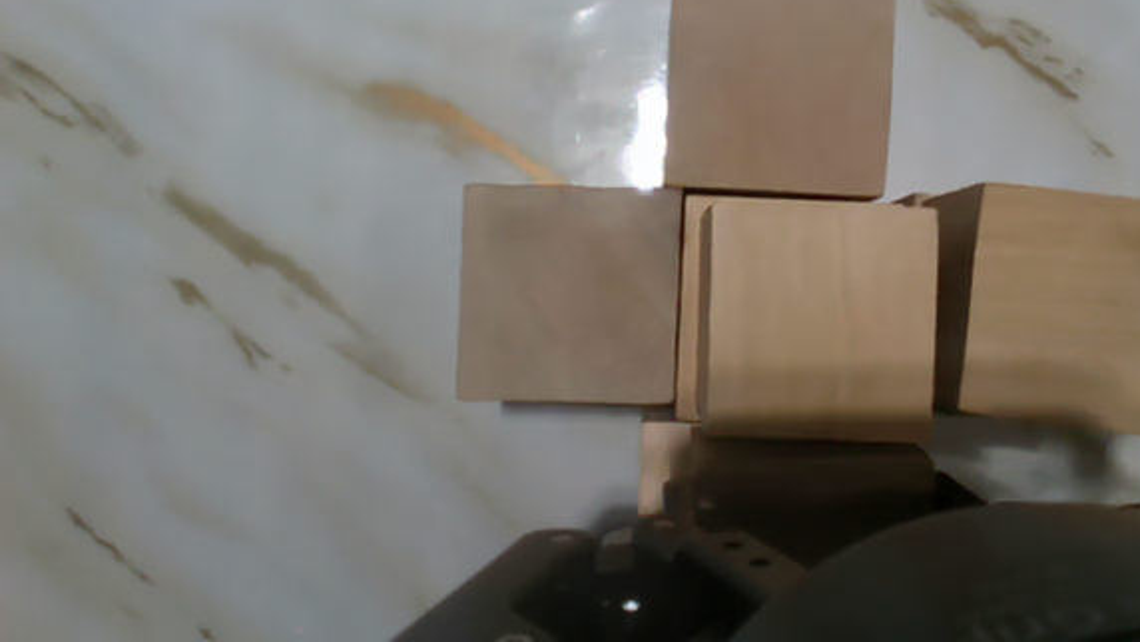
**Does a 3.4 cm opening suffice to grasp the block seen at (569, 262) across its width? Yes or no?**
no

